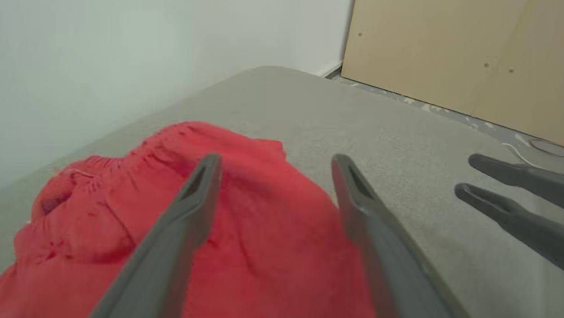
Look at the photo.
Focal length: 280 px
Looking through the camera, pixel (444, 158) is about 0.392 m away.
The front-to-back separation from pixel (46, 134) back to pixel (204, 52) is 0.223 m.
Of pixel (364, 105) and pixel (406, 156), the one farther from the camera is pixel (364, 105).
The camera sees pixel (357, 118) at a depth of 0.448 m.
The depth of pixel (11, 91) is 0.355 m.
